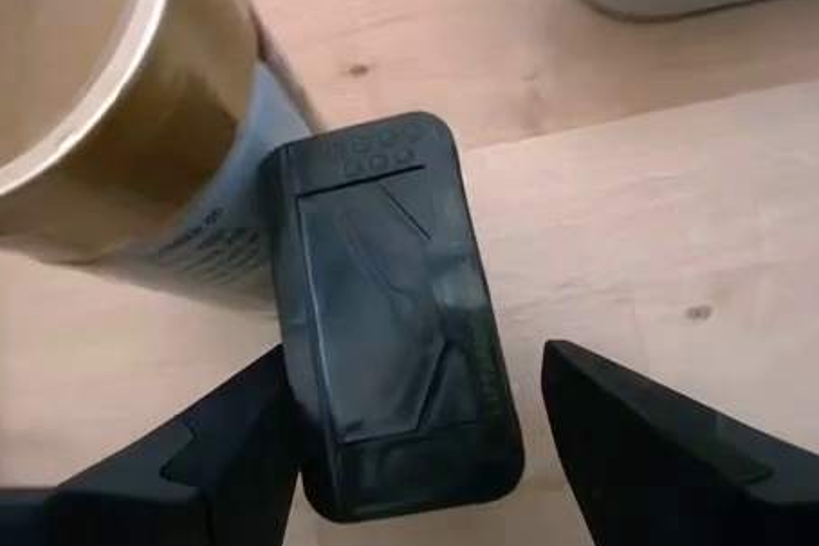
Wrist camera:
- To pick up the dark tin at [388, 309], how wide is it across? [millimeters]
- 30 millimeters
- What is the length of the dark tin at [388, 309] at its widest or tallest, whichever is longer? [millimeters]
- 56 millimeters
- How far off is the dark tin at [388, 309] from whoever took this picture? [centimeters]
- 8.4 centimeters
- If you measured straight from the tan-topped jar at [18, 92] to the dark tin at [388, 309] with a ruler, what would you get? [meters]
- 0.054 meters
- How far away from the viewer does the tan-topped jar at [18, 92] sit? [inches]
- 2.7 inches
